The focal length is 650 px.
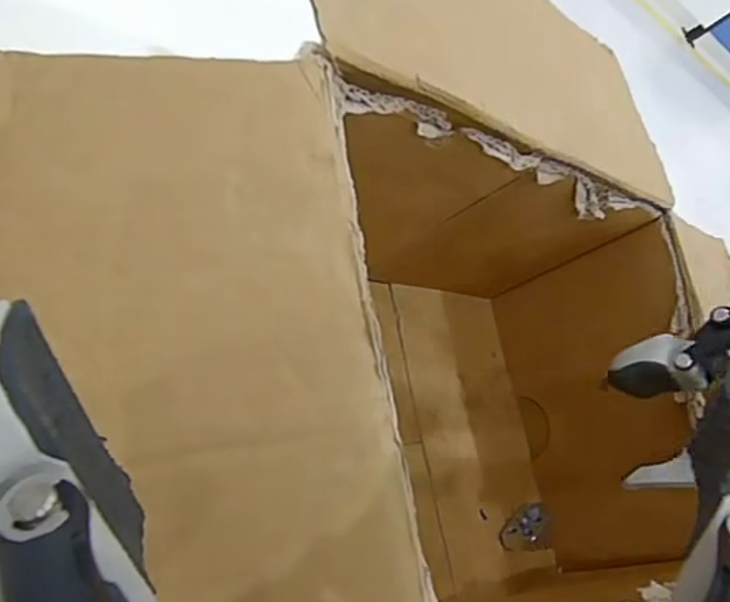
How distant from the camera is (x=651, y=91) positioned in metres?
3.421

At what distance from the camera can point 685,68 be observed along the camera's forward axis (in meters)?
4.056

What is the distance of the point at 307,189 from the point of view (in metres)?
0.206

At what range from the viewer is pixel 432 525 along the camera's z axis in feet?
1.296

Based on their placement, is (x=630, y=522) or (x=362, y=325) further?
(x=630, y=522)

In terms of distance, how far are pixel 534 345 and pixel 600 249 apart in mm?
88

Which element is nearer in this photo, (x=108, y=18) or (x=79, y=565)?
(x=79, y=565)

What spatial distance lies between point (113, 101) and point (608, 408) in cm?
37.3

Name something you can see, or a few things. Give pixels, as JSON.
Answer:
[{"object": "box", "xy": [135, 347]}]

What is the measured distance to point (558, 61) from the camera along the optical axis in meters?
0.372

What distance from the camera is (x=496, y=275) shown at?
47.8cm

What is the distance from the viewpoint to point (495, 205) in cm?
36.6

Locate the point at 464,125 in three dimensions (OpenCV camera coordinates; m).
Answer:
(0.043, -0.076, 0.284)

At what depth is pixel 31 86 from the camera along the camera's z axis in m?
0.188

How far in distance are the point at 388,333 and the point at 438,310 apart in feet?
0.196

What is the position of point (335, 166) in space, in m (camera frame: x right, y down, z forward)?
(-0.009, -0.043, 0.214)

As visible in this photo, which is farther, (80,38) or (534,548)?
(534,548)

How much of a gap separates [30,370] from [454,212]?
0.292 m
